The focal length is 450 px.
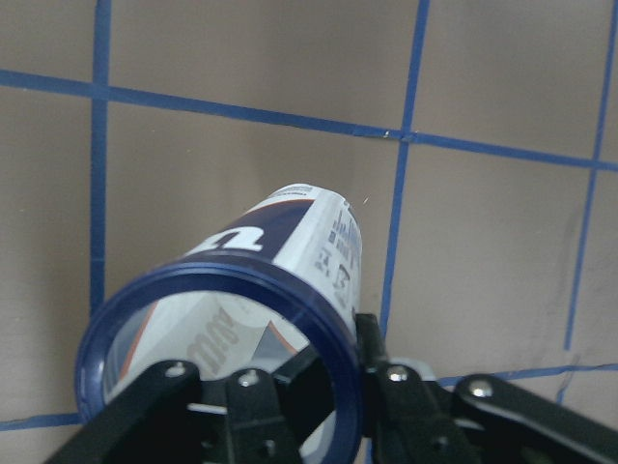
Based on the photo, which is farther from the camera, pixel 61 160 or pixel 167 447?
pixel 61 160

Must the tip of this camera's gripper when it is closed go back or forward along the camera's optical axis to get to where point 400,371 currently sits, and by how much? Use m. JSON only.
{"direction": "back", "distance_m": 0.044}

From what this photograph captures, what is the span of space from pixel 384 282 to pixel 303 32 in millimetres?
221

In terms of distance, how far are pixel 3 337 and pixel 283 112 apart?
253 mm

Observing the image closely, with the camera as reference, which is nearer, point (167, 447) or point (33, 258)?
point (167, 447)

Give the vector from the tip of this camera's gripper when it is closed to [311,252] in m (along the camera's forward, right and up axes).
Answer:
(0.001, -0.013, 0.031)

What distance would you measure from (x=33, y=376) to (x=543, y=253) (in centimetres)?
47.3

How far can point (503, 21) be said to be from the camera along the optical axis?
1.355 ft

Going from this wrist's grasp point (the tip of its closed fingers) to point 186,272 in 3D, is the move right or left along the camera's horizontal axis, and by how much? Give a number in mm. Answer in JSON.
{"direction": "left", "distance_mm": 48}

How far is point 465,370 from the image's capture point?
46.2 centimetres

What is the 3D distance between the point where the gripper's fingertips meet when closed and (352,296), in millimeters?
19

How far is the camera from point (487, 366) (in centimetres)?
47.2

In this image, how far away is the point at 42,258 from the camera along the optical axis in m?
0.306

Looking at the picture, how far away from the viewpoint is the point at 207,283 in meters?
0.127

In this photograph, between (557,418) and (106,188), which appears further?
(106,188)

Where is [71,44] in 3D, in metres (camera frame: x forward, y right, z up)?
(0.292, -0.159, 0.121)

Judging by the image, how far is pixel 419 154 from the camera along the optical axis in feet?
1.321

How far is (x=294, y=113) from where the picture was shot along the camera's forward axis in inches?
13.98

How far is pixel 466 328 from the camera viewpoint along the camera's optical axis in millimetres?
453

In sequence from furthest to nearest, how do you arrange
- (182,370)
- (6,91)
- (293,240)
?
1. (6,91)
2. (293,240)
3. (182,370)

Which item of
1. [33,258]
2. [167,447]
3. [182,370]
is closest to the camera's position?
[167,447]

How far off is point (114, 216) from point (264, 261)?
0.736 feet

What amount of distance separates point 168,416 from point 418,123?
35.0 centimetres

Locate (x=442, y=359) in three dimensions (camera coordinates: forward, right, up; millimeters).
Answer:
(448, 125, -128)

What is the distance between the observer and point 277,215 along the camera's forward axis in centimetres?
19.8

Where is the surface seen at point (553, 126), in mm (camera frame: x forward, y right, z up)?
(455, 239, 105)

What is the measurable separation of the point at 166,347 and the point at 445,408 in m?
0.108
